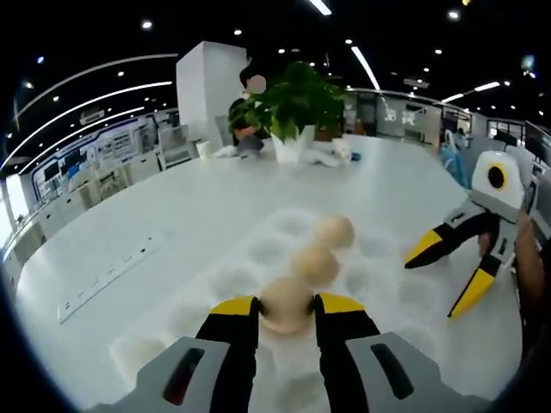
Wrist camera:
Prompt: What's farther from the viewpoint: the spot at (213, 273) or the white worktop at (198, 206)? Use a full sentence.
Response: Ranking the spot at (213, 273) and the white worktop at (198, 206) by depth, the farther comes out as the white worktop at (198, 206).

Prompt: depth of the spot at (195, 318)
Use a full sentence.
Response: The image puts the spot at (195, 318) at a depth of 11.2 cm.

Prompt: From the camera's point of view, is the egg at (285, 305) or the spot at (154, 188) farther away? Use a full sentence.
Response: In terms of distance to the camera, between the spot at (154, 188) and the egg at (285, 305) the larger belongs to the spot at (154, 188).

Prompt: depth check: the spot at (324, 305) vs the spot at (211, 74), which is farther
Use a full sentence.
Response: Comparing how far the spot at (324, 305) and the spot at (211, 74) are from the camera, the farther is the spot at (211, 74).

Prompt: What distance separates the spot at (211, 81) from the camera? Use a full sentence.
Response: The distance between the lens and the spot at (211, 81) is 225.7 cm.

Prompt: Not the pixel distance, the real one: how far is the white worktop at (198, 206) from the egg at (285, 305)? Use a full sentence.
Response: A straight line from the white worktop at (198, 206) to the egg at (285, 305) would be 31.1 cm long.

